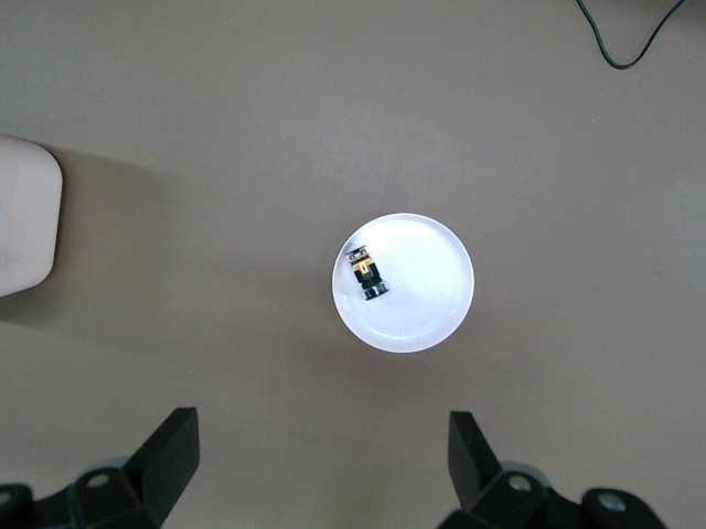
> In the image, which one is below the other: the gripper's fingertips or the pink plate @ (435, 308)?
the gripper's fingertips
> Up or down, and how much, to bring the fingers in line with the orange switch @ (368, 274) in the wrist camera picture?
5mm up
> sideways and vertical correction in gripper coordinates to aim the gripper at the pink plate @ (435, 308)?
122mm right / 44mm down
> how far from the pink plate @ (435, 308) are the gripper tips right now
approx. 428mm
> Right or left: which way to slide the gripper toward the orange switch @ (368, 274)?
right
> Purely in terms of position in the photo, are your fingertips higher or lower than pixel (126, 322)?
lower
